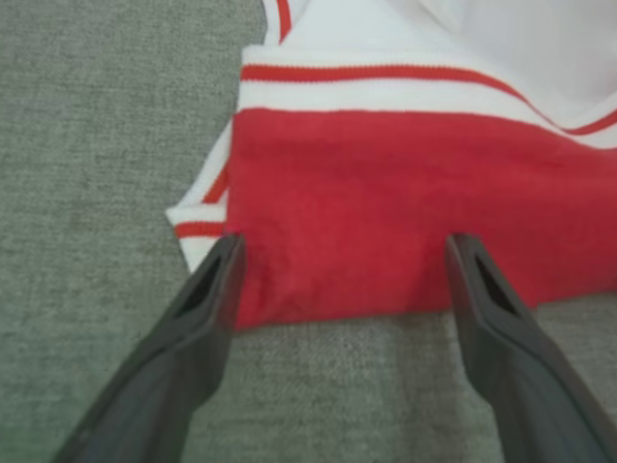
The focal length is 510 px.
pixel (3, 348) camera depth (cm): 9
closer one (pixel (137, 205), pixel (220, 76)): pixel (137, 205)
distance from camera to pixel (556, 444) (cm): 6
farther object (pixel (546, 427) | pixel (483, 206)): pixel (483, 206)
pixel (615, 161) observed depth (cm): 12
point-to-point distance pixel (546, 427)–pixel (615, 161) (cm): 8
